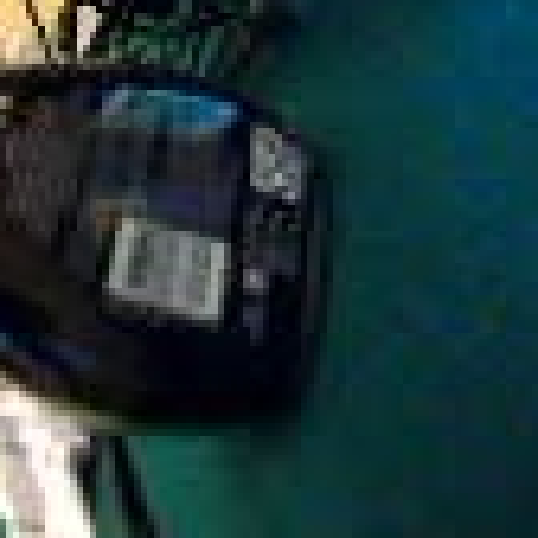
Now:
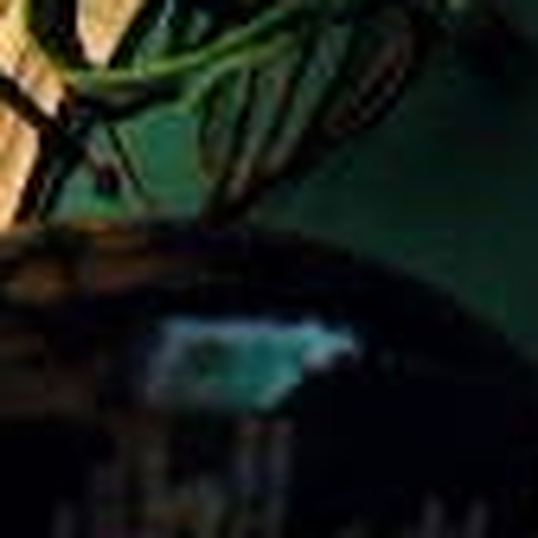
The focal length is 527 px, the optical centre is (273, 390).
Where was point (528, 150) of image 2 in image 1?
[293, 67]
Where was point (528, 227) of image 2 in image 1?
[291, 99]
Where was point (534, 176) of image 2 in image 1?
[295, 77]
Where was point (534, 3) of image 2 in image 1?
out of view
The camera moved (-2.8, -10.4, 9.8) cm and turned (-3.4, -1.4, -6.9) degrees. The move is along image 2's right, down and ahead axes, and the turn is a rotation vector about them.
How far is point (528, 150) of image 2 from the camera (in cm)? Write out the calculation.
In image 1: (293, 67)
Lens distortion: too large to triangulate
Depth ≈ 10.8 cm
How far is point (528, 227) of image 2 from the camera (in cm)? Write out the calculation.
In image 1: (291, 99)
Lens distortion: too large to triangulate
Depth ≈ 10.6 cm
